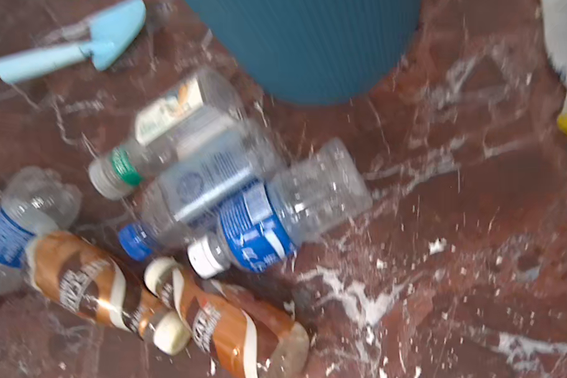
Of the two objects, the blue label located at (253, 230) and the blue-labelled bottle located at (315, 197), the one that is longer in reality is the blue-labelled bottle.
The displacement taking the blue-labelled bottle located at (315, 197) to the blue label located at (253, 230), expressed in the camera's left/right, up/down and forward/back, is 5.0cm to the left, 2.5cm down and 0.4cm forward.
